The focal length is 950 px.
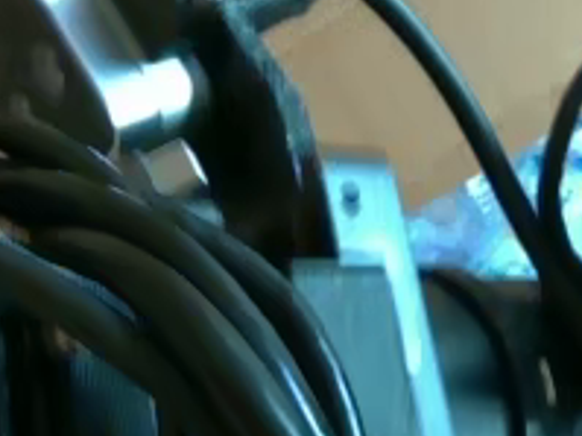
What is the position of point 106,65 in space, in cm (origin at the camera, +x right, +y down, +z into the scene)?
(-3.0, -2.5, 16.6)

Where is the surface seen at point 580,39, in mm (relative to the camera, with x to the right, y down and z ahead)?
(268, -165, 868)

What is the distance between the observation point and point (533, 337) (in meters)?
0.168

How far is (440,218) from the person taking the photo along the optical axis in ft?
2.955

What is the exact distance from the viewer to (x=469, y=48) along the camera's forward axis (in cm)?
86.8

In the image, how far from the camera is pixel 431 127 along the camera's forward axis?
90.1 centimetres

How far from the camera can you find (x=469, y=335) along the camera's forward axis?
0.164 m

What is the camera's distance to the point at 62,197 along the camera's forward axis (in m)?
0.107

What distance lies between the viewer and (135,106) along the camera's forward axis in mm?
163

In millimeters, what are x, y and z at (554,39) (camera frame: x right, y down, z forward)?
(243, -164, 867)

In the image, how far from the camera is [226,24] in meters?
0.165

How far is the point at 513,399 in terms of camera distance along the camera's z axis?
16.1 centimetres

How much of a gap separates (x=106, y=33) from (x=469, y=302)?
78mm
